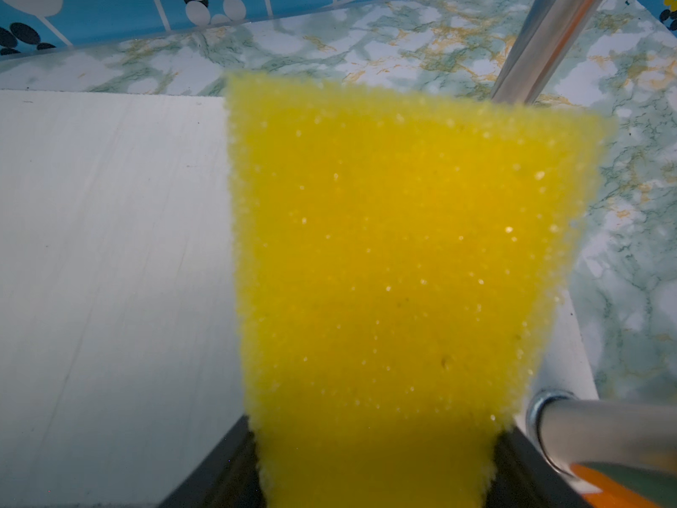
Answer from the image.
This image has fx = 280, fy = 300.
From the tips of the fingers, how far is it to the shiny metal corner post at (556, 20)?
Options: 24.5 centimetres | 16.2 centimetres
16.2 centimetres
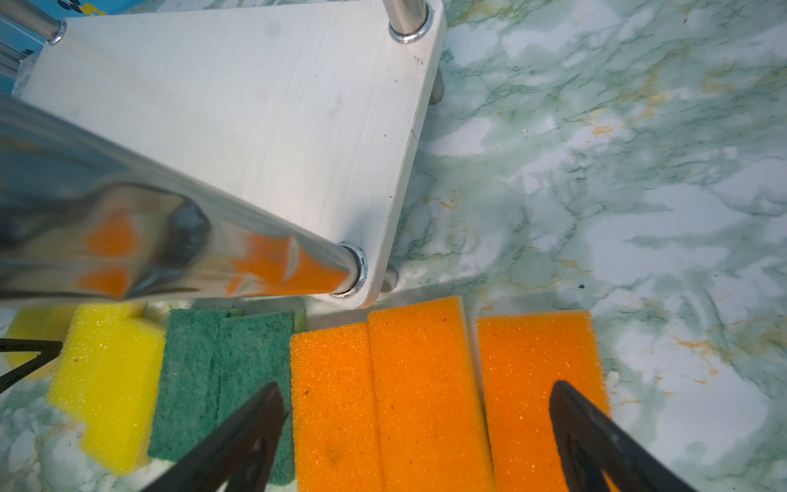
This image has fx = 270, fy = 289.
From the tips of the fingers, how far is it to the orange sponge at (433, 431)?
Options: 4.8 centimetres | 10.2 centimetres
10.2 centimetres
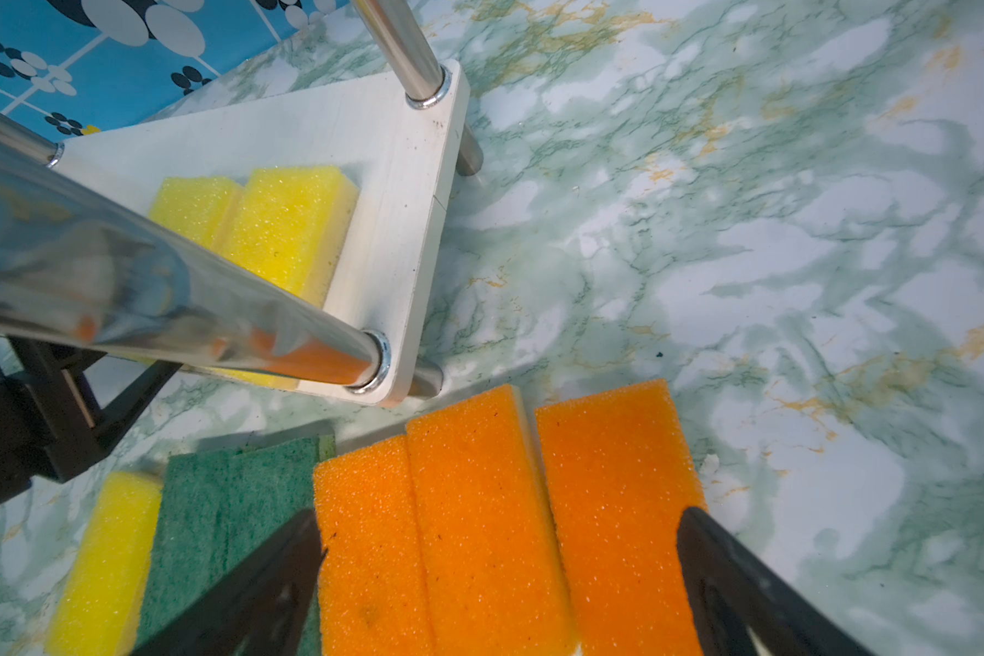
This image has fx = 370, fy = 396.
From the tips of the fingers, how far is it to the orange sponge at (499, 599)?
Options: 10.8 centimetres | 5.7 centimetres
10.8 centimetres
